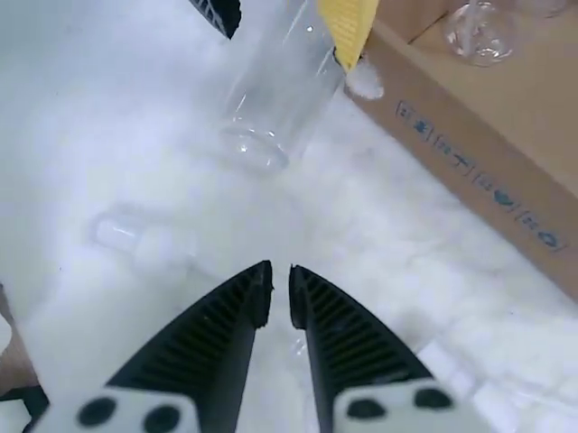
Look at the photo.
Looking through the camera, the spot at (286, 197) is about 7.4 in away.
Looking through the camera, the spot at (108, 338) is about 6.9 in away.
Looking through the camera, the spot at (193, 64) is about 8.3 in away.
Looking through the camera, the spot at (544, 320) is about 6.8 in away.
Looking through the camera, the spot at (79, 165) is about 7.7 in away.
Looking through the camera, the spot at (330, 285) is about 4.9 in away.
